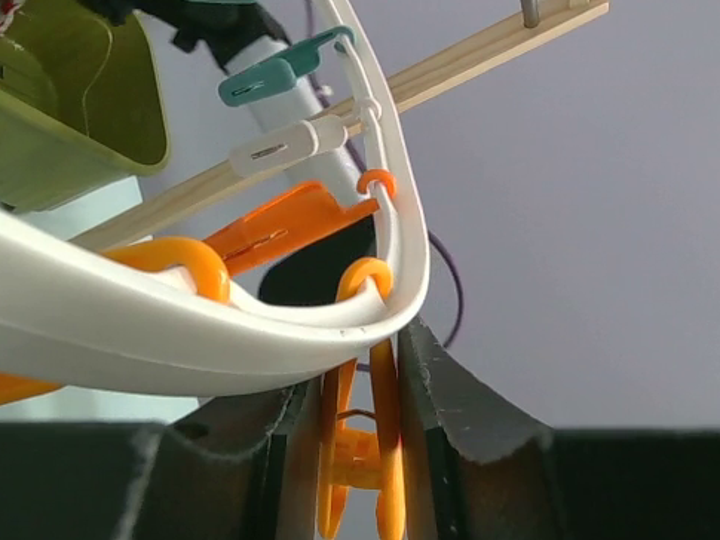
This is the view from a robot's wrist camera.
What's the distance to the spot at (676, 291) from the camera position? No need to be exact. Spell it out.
Sixty-nine centimetres

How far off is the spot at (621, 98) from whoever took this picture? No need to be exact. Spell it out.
Seventy-two centimetres

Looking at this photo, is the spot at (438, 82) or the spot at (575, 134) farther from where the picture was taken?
The spot at (575, 134)

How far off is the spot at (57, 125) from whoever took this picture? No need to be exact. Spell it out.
Fifty-one centimetres

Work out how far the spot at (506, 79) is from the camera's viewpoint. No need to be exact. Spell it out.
Seventy-six centimetres

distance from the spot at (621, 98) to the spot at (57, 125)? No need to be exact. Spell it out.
Sixty-four centimetres

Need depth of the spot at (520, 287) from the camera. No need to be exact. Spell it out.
Seventy-four centimetres

